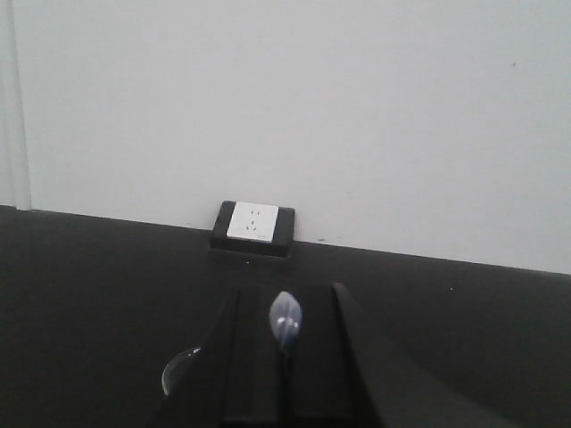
How far away does pixel <62, 343> sit from the point where this was shot in inches? A rough figure will do. Just the number.
20
How far away does pixel <63, 174> sit from the point where this was shot in inches? A rough figure will do. Just the number.
35
How far away does pixel <538, 343> sit from the point where this was shot in inches? A rough figure will do. Just the number.
23
How far away does pixel <8, 17> sit from the point where this was shot in inches? A rough figure will do. Just the number.
32
How far away does pixel <4, 180> sit from the point where this was shot in inches? A rough figure will do. Just the number.
36
